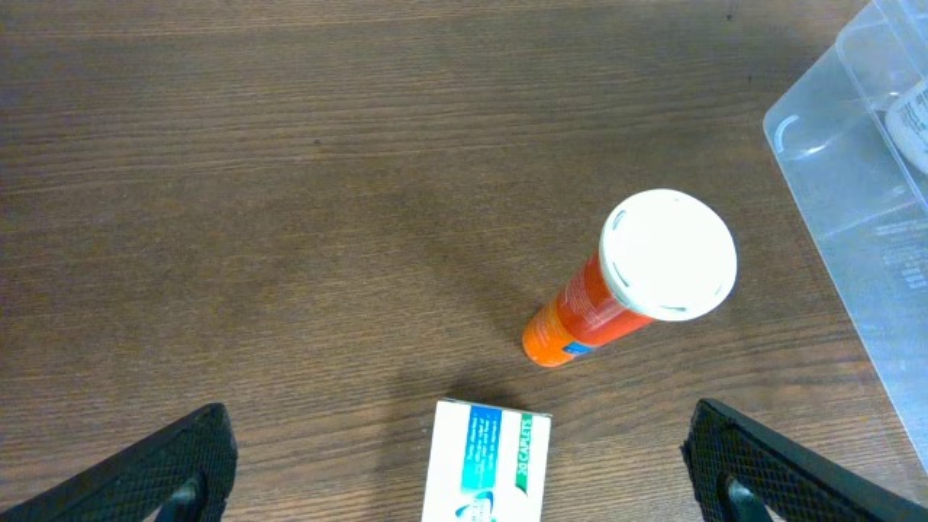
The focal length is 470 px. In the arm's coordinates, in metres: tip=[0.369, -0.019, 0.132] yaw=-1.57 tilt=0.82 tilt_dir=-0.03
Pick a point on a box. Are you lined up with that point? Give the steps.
Box: pixel (487, 461)
Spot straight below the gripper: (453, 434)
Error right in the image ≈ 0.015 m
Error up in the image ≈ -0.011 m
Image right, in the arm's axes = (cos(yaw), sin(yaw)) = (cos(-1.57), sin(-1.57)) = (0.001, -1.000)
Image up, in the arm's axes = (-sin(yaw), cos(yaw)) = (1.000, 0.001)
Move = error right · image right + error up · image up = 0.015 · (0.001, -1.000) + (-0.011) · (1.000, 0.001) = (-0.011, -0.015) m
Goal = tip + move = (0.369, -0.019) + (-0.011, -0.015) = (0.358, -0.034) m
Length of the move = √((-0.011)² + (-0.015)²) = 0.019 m
Lined up (within 0.02 m)? 0.019 < 0.02, so yes
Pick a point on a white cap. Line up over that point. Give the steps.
White cap: pixel (669, 258)
Spot straight below the gripper: (453, 434)
Error right in the image ≈ 0.052 m
Error up in the image ≈ 0.040 m
Image right, in the arm's axes = (cos(yaw), sin(yaw)) = (cos(-1.57), sin(-1.57)) = (0.001, -1.000)
Image up, in the arm's axes = (-sin(yaw), cos(yaw)) = (1.000, 0.001)
Move = error right · image right + error up · image up = 0.052 · (0.001, -1.000) + 0.040 · (1.000, 0.001) = (0.040, -0.052) m
Goal = tip + move = (0.369, -0.019) + (0.040, -0.052) = (0.409, -0.071) m
Length of the move = √(0.040² + (-0.052)²) = 0.066 m
Lined up before moving (within 0.02 m)? 0.066 ≥ 0.02, so no
